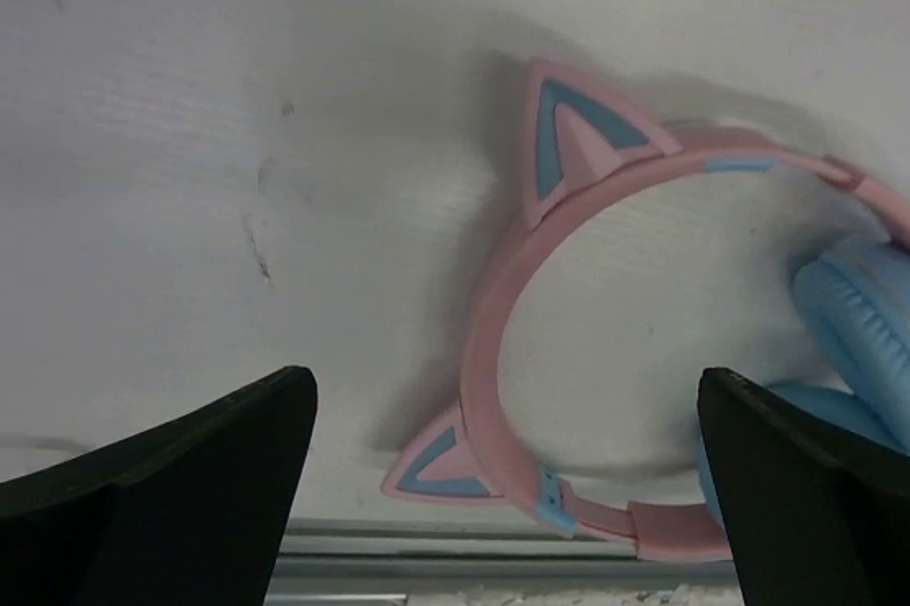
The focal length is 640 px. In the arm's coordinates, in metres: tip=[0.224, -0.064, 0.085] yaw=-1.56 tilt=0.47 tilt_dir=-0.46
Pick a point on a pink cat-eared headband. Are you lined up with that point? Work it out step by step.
Pink cat-eared headband: at (593, 150)
Spot straight below the gripper: (456, 238)
Offset right in the picture ≈ 0.040 m
Offset up in the picture ≈ 0.036 m
Picture right, in the arm's axes = (cos(yaw), sin(yaw)) = (cos(-1.56), sin(-1.56)) = (0.011, -1.000)
Picture up, in the arm's axes = (-sin(yaw), cos(yaw)) = (1.000, 0.011)
Move = offset right · picture right + offset up · picture up = 0.040 · (0.011, -1.000) + 0.036 · (1.000, 0.011) = (0.036, -0.040) m
Target = tip + move = (0.224, -0.064) + (0.036, -0.040) = (0.260, -0.104) m
Distance to move = √(0.036² + (-0.040)²) = 0.054 m
Lined up (within 0.02 m)? 0.054 ≥ 0.02, so no
